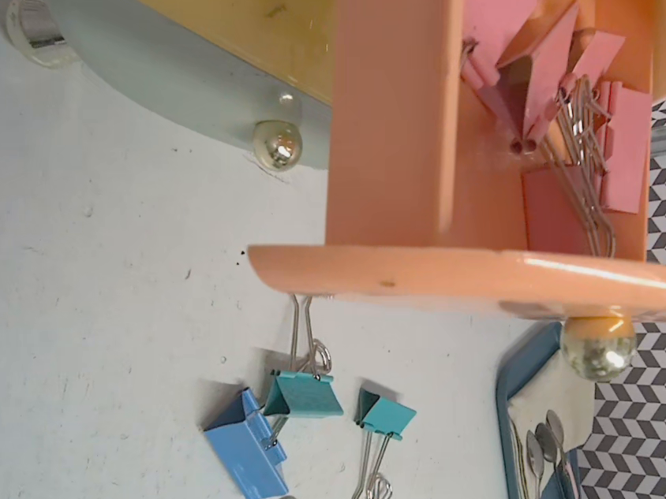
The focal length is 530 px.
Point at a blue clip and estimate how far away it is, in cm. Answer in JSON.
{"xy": [241, 437], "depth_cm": 27.9}
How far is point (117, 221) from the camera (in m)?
0.246
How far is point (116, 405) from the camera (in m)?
0.243
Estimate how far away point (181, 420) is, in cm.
27.1
